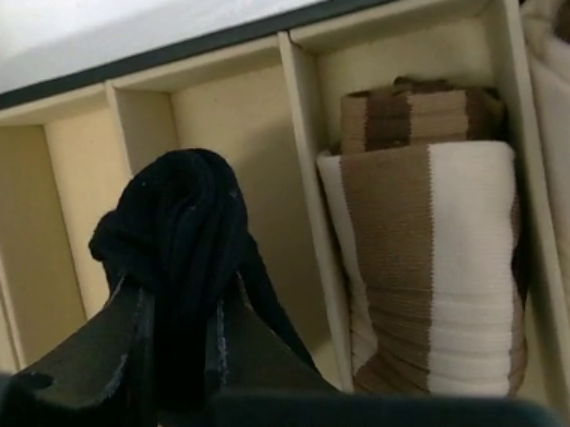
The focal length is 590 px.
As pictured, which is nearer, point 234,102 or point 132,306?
point 132,306

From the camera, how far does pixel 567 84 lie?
0.468 feet

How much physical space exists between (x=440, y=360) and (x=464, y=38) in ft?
0.33

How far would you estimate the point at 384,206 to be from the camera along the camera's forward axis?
15.8cm

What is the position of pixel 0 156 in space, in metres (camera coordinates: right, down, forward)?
(-0.103, -0.021, 0.203)

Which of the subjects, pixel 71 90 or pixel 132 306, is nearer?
pixel 132 306

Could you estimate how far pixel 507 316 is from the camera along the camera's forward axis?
0.517 feet

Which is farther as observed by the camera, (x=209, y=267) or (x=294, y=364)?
(x=209, y=267)

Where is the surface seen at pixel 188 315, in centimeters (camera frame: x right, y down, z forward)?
(-1.7, 1.8, 10.4)

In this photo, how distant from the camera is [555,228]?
0.16 meters

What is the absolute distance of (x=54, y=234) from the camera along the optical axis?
0.741 feet

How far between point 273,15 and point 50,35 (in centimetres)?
11.3

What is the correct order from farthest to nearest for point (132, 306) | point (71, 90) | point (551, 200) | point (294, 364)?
point (71, 90) > point (551, 200) > point (132, 306) > point (294, 364)

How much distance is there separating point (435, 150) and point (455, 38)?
0.06 m

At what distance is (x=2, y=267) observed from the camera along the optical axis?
199 mm

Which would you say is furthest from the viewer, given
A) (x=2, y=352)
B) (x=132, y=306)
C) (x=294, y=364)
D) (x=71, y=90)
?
(x=2, y=352)

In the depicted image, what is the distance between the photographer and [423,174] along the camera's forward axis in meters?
0.15

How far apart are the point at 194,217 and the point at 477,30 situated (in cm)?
11.9

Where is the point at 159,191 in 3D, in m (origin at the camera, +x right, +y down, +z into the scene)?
(-0.028, -0.005, 0.131)

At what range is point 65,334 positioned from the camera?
224 mm

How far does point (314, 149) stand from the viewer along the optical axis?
0.18 metres

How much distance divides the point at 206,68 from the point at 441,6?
0.07 meters

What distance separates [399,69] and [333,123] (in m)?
0.03
